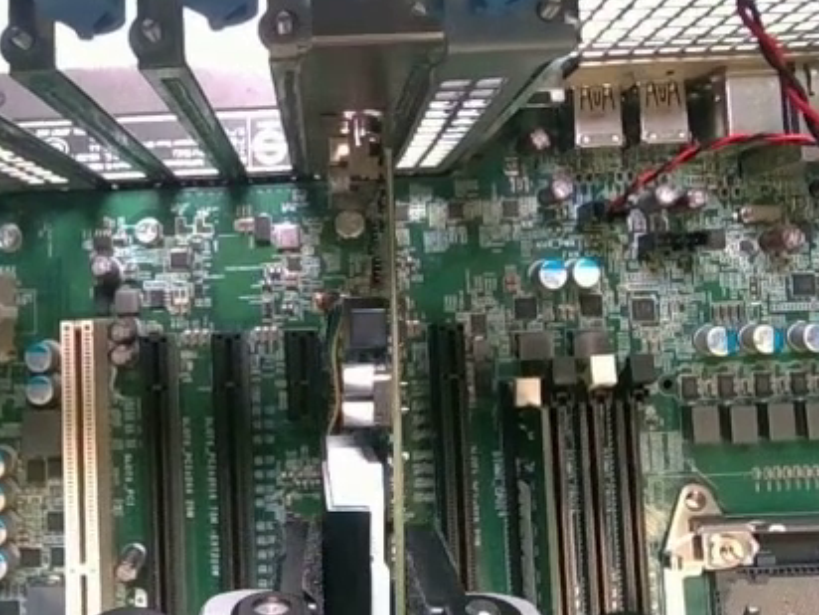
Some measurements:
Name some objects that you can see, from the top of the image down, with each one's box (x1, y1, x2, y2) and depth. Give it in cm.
1. black memory slot: [427, 324, 477, 589], 22.0 cm
2. black memory slot: [284, 328, 328, 422], 22.1 cm
3. black memory slot: [211, 332, 254, 589], 22.2 cm
4. silver blue capacitor: [24, 338, 60, 374], 22.1 cm
5. silver blue capacitor: [24, 374, 60, 408], 22.0 cm
6. black memory slot: [499, 382, 529, 595], 22.1 cm
7. black memory slot: [612, 390, 650, 613], 21.6 cm

